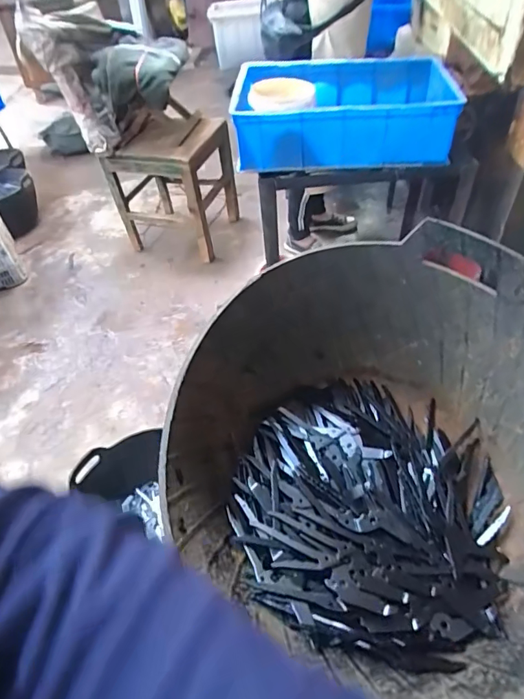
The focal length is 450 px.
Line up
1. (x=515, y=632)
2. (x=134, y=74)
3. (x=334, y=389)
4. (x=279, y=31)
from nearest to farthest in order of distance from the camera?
(x=515, y=632), (x=334, y=389), (x=279, y=31), (x=134, y=74)

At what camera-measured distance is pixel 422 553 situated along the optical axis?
1.462ft

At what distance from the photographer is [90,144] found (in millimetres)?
1765

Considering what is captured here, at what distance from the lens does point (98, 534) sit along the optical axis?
0.162 m

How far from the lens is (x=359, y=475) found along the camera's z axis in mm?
508

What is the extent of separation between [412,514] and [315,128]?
2.850 ft

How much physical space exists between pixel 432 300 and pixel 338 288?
0.109 m

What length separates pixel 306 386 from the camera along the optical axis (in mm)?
616

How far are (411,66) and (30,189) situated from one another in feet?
6.873

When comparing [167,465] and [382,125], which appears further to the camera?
[382,125]

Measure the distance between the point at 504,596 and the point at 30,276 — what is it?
2.245 m

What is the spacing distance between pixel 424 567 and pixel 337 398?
0.236 m

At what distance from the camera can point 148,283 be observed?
2013 mm

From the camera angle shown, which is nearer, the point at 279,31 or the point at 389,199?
the point at 279,31

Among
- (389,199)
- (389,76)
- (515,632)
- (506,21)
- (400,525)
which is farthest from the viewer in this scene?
(389,199)

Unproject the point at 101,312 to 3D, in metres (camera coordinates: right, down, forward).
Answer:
(-0.686, -0.159, 1.919)

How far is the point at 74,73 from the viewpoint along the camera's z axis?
164.9cm

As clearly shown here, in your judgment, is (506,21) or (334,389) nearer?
(506,21)

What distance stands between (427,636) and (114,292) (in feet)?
6.077

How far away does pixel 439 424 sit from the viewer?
1.949ft

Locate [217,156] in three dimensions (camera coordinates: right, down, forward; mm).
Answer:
(-194, -844, 1966)

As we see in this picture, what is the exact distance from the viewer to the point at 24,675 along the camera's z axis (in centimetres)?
14.9

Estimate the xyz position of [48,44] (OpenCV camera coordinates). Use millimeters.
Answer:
(-737, -1050, 1550)
